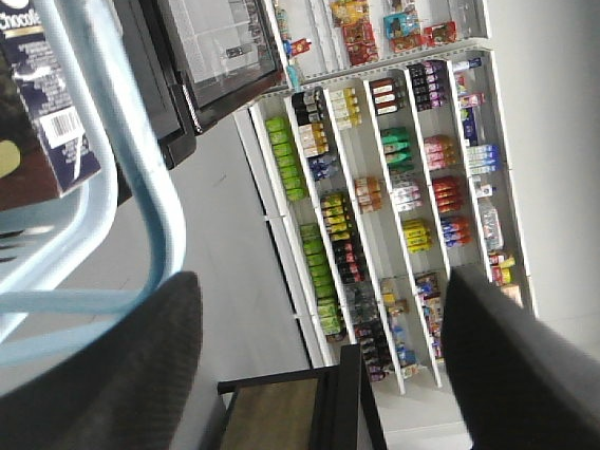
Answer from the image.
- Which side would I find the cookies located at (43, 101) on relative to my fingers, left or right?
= left
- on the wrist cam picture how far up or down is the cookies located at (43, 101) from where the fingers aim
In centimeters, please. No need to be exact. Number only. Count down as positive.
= -1
